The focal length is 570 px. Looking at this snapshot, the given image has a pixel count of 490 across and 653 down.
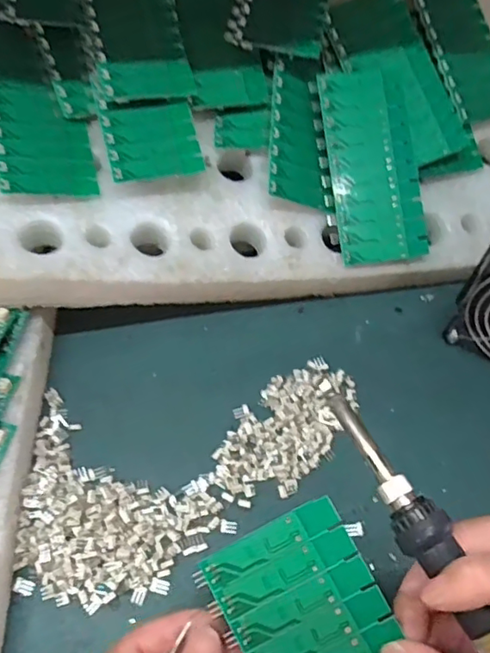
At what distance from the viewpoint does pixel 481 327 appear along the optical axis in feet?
1.296

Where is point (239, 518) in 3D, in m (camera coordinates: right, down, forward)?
(-0.003, 0.121, 0.353)

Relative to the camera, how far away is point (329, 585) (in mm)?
237

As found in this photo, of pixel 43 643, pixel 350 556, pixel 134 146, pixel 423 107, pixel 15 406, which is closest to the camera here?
pixel 350 556

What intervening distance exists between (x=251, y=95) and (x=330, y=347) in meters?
0.193

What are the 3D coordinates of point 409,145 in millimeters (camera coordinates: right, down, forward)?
(120, -132, 423)

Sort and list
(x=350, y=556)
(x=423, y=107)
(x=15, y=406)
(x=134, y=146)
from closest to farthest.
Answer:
(x=350, y=556) → (x=15, y=406) → (x=134, y=146) → (x=423, y=107)

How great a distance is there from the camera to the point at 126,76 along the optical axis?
15.54 inches

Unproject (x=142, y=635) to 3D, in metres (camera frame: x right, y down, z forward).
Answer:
(-0.044, 0.134, 0.241)

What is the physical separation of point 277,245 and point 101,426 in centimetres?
17.7

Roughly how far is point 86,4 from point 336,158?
0.206 m

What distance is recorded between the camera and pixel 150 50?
16.07 inches

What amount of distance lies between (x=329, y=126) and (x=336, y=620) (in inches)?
12.75

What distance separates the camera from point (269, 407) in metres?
0.388

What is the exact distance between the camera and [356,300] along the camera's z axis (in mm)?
445

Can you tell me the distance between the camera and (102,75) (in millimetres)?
390

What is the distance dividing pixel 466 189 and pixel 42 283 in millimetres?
315

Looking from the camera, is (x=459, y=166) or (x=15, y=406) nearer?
(x=15, y=406)

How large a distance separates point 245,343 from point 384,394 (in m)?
0.106

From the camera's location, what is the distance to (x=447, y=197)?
0.438m

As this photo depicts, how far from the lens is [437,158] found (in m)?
0.427

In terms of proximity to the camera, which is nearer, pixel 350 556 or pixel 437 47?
pixel 350 556

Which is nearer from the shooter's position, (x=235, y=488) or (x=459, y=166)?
(x=235, y=488)
